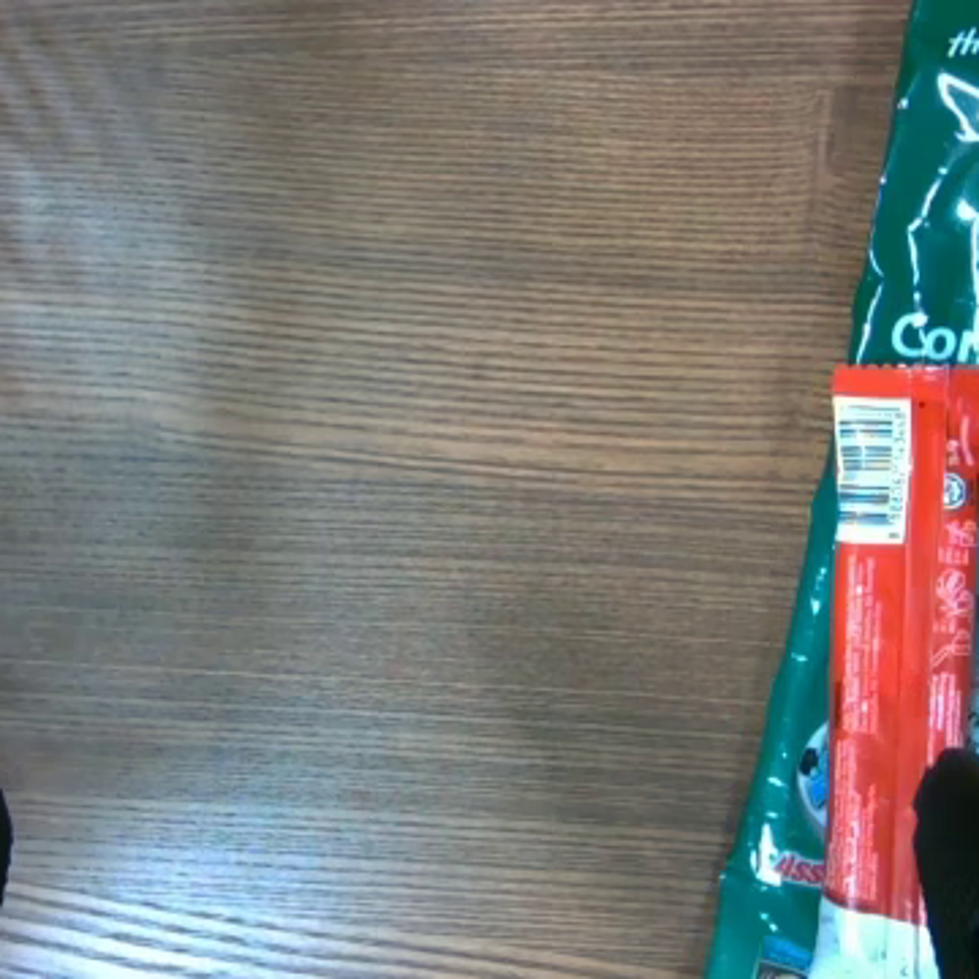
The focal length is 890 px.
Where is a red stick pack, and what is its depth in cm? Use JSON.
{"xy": [909, 409], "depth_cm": 19.1}
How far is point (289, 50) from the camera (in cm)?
21.8
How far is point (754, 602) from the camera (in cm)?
21.5
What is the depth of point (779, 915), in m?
0.209
